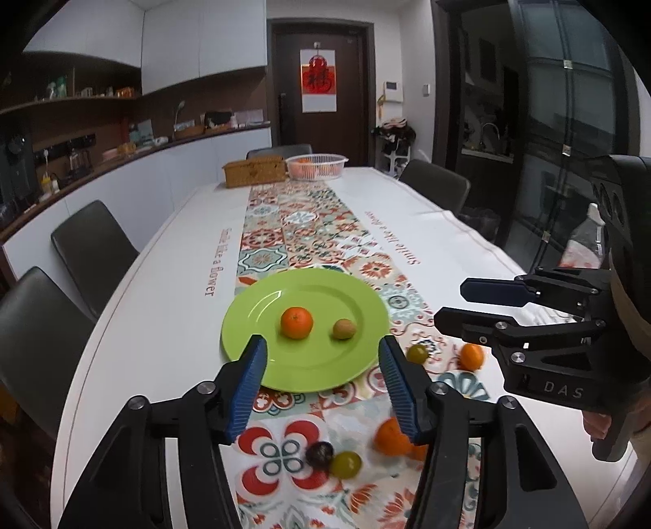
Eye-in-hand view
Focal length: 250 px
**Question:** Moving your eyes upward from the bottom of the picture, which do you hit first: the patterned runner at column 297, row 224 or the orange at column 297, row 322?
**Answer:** the orange

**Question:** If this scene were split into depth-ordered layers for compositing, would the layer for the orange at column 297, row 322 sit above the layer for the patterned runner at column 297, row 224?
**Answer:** yes

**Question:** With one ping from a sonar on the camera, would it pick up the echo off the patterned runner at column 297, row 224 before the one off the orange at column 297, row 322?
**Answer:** no

